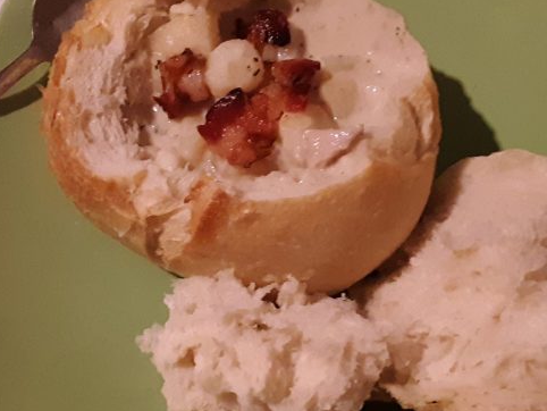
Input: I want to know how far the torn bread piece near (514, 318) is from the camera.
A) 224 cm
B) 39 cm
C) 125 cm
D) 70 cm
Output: B
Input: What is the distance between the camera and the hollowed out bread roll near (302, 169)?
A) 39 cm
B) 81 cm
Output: A
